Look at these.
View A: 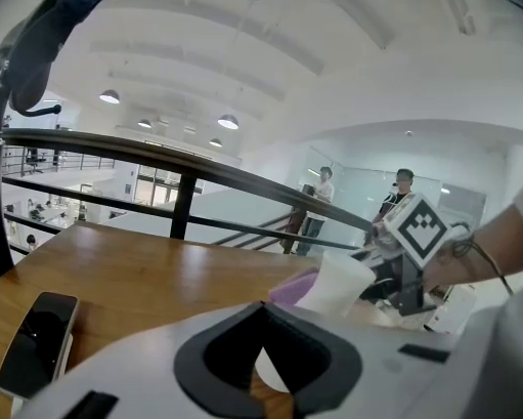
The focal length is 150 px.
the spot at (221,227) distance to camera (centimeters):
67
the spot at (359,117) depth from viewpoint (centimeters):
167
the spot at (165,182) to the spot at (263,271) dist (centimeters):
620
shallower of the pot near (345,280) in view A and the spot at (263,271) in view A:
pot near (345,280) in view A
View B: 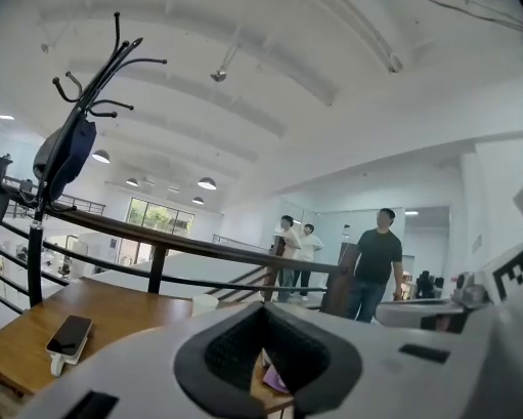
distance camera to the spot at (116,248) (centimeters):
448
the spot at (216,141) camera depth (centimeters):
416
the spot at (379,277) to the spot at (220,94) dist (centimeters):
406
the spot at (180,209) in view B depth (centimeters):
568
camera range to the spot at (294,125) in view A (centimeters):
310
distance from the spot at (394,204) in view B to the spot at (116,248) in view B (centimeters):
866
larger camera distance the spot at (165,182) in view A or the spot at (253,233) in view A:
spot at (165,182) in view A
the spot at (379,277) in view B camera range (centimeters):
134
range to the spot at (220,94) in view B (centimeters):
281
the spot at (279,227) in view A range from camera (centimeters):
243
